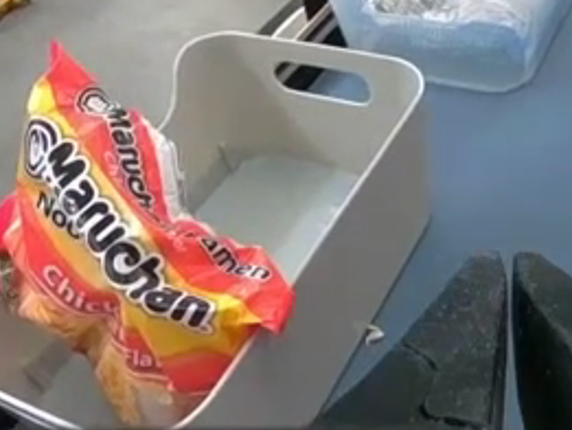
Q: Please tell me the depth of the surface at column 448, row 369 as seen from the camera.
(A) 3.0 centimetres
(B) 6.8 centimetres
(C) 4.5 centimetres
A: (B) 6.8 centimetres
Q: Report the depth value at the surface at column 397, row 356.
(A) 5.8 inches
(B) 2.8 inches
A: (B) 2.8 inches
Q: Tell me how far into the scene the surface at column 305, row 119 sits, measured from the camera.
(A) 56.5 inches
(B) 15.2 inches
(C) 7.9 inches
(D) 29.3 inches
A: (B) 15.2 inches
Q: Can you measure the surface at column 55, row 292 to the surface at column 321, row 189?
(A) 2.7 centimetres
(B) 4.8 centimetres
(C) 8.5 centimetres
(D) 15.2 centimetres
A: (D) 15.2 centimetres
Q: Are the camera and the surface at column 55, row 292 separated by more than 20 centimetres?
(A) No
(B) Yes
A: (B) Yes
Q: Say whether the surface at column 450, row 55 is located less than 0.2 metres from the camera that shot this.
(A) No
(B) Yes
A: (A) No
